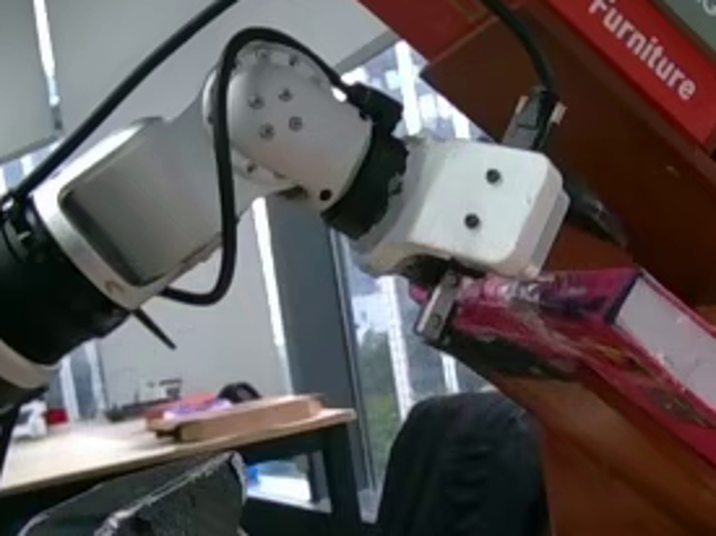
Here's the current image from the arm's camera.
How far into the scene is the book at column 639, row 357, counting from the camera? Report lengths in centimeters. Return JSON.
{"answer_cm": 37.9}

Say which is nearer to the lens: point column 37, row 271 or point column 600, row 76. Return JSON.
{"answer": "point column 37, row 271"}

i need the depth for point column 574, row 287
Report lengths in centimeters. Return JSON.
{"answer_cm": 38.3}

